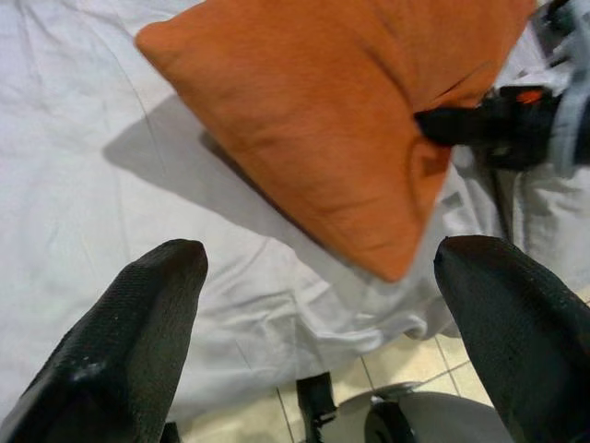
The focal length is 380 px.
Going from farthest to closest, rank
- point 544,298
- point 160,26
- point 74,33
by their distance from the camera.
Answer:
point 74,33 → point 160,26 → point 544,298

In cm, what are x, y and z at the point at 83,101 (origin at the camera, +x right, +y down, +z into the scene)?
(-14.7, -8.2, 25.3)

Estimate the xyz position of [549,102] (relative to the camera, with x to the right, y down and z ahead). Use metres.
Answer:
(0.165, -0.078, 0.243)

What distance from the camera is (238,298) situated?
0.256m

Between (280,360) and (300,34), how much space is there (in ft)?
0.772

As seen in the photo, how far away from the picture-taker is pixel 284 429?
28.42 inches

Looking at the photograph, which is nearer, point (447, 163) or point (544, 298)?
point (544, 298)

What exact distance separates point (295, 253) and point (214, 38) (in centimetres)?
15.2

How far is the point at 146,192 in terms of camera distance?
250mm

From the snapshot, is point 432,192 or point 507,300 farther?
point 432,192

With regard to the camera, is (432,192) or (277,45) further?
(432,192)

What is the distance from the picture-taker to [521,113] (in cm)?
25.6

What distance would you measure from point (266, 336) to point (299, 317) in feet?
0.093

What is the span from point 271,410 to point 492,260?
2.440 feet

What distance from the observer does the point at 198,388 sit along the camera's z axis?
25.5 cm

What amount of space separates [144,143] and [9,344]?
148 mm

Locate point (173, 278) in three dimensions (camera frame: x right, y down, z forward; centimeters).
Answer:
(-2.6, 1.2, 7.8)

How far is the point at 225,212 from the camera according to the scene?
0.871 ft

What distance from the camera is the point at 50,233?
0.222m

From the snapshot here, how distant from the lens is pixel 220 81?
0.215 meters

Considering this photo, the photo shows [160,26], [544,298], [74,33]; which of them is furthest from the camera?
[74,33]

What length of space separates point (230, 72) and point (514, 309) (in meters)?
0.194

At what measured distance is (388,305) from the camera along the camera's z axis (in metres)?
0.335
